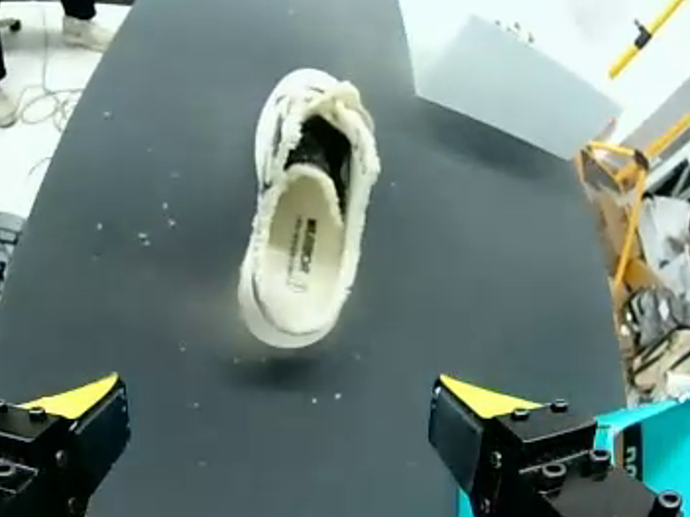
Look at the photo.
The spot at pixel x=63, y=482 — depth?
~6.1 centimeters
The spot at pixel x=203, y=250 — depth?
~31.2 centimeters
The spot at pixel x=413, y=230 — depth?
~40.1 centimeters
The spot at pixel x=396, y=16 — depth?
~58.3 centimeters
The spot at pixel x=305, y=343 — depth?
~28.8 centimeters
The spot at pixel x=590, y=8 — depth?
~134.6 centimeters
